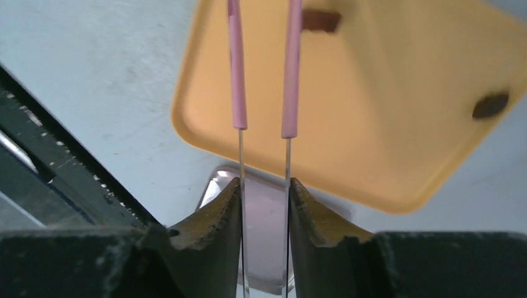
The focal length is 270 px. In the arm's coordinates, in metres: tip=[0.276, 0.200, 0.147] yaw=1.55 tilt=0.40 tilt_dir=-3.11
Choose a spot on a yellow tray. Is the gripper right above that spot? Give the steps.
Yellow tray: pixel (417, 56)
Where the gripper would land: (269, 103)
Gap right in the image ≈ 0.139 m
Gap up in the image ≈ 0.046 m
Image right, in the arm's axes = (cos(yaw), sin(yaw)) = (cos(1.55), sin(1.55)) = (0.021, 1.000)
Image up, in the arm's axes = (-sin(yaw), cos(yaw)) = (-1.000, 0.021)
Move = gap right × image right + gap up × image up = 0.139 × (0.021, 1.000) + 0.046 × (-1.000, 0.021) = (-0.043, 0.140) m
New position = tip + move = (0.276, 0.200) + (-0.043, 0.140) = (0.233, 0.340) m
Length of the move = √((-0.043)² + 0.140²) = 0.146 m
Lined up (within 0.02 m)? 0.146 ≥ 0.02, so no
